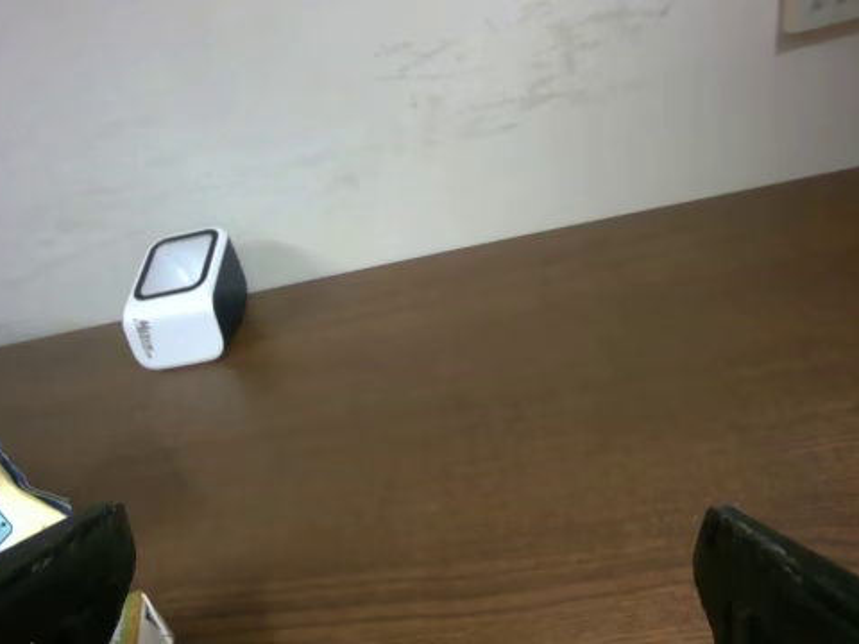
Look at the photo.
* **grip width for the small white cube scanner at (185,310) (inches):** 4.6
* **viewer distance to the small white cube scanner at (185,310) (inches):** 20.1
